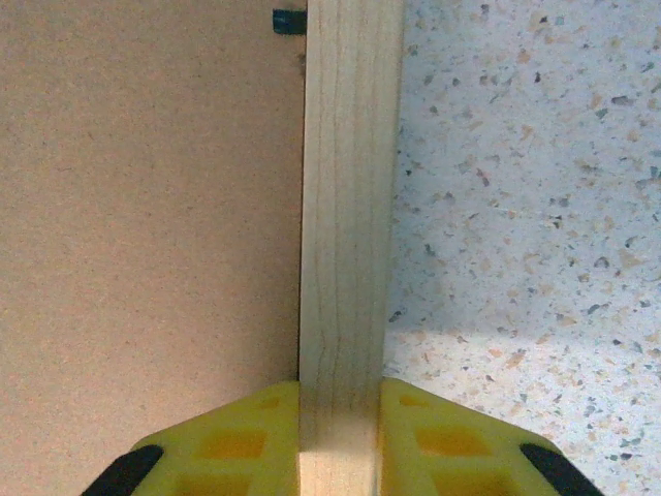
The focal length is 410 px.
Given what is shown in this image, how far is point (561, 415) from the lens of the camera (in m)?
0.11

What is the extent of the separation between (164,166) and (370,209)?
0.191 feet

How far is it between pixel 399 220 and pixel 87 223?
8.5cm

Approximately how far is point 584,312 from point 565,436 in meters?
0.04

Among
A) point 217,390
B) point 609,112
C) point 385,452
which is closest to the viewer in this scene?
point 385,452

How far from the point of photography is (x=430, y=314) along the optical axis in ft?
0.36

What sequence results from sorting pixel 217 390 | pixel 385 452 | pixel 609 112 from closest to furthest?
1. pixel 385 452
2. pixel 609 112
3. pixel 217 390

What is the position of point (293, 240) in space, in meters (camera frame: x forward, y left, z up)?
(0.110, 0.010, 0.003)

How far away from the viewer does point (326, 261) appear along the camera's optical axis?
0.09m

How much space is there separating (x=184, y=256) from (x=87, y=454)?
0.07 metres

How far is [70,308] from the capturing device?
0.377 ft

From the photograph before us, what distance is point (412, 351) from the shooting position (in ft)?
0.37

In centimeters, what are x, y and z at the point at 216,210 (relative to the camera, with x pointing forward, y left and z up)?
(10.9, 3.1, 1.1)

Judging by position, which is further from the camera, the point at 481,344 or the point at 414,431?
the point at 481,344

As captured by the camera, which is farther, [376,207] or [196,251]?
[196,251]

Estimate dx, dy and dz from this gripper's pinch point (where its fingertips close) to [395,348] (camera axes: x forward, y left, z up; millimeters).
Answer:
(19, -16, 8)

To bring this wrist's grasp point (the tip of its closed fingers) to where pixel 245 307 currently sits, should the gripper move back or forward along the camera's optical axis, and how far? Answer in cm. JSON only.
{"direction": "forward", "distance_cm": 2.0}

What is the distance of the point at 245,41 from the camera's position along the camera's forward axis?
102mm

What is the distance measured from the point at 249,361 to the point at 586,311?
0.09m

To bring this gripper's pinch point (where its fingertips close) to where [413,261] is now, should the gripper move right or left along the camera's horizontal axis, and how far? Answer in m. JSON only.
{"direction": "right", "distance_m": 0.020}

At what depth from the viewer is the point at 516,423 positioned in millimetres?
114

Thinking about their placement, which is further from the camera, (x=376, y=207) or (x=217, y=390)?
(x=217, y=390)

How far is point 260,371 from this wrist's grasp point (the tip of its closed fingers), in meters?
0.03

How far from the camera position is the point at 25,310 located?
0.378 ft

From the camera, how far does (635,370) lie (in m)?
0.11

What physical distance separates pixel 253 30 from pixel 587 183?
92 mm

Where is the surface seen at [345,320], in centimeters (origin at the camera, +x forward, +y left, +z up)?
(8.8, -0.3, -1.5)
